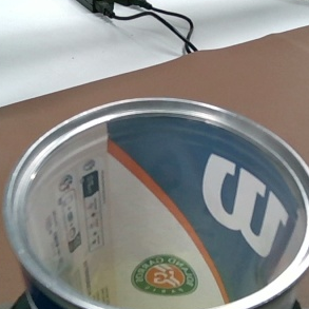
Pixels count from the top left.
**Depth estimate for the point at (103, 197), please. (in centimetres)**
15.1 cm.

**From the camera, how far is the point at (295, 138) in centimetres?**
46.9 cm.

**How far is the point at (277, 132) from me, looking through this camera in centimetres?**
47.3 cm.

